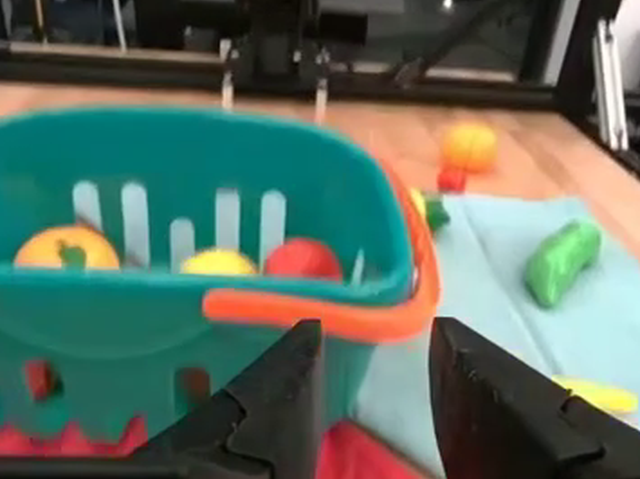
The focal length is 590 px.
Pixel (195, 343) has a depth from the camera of 20.1 cm.
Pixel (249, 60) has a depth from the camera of 68.9 cm.
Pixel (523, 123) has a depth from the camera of 68.8 cm.
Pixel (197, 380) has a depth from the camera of 22.4 cm.
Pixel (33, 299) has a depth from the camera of 18.5 cm.
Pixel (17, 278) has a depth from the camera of 18.1 cm.
